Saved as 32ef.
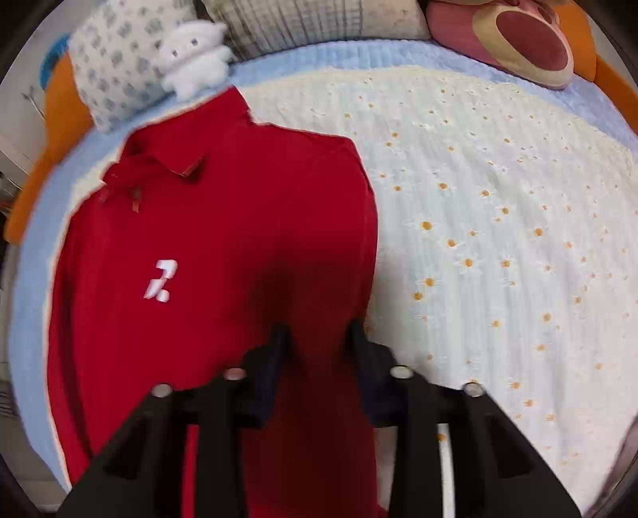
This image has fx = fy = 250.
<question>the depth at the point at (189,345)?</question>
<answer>Around 12.7cm</answer>
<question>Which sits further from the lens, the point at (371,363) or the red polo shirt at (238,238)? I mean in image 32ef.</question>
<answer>The red polo shirt at (238,238)</answer>
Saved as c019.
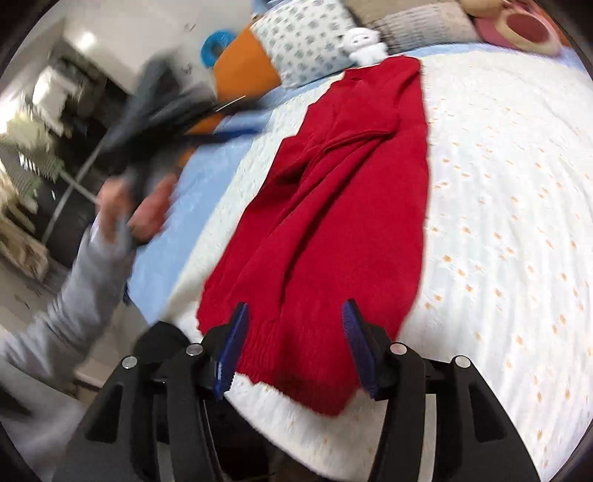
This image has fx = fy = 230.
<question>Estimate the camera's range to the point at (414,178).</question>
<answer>Around 22.3cm</answer>
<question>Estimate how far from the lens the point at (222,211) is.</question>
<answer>Around 54.1cm</answer>
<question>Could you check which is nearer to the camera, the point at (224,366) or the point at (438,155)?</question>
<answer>The point at (224,366)</answer>
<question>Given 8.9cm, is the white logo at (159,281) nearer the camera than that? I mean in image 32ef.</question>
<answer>No</answer>
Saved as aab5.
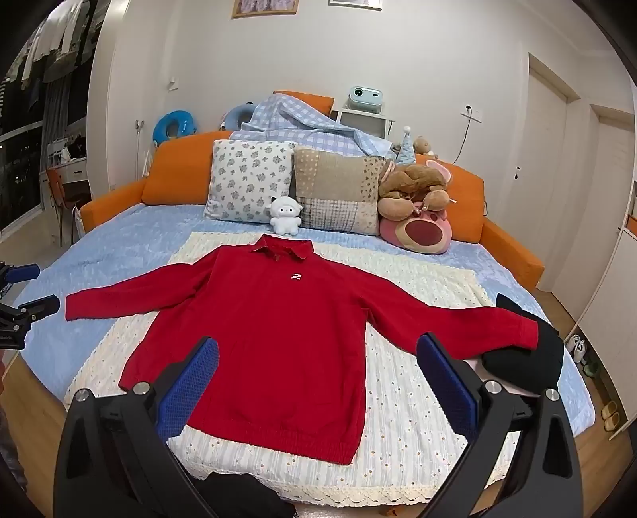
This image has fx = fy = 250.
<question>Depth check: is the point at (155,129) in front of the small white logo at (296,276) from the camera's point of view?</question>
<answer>No</answer>
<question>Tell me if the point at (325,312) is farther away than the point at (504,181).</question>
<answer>No</answer>
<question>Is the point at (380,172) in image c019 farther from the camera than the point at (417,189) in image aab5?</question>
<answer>No</answer>
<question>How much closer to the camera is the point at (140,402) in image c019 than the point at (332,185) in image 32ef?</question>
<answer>9.9cm</answer>
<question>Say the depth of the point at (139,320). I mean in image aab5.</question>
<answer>Around 51.4cm</answer>
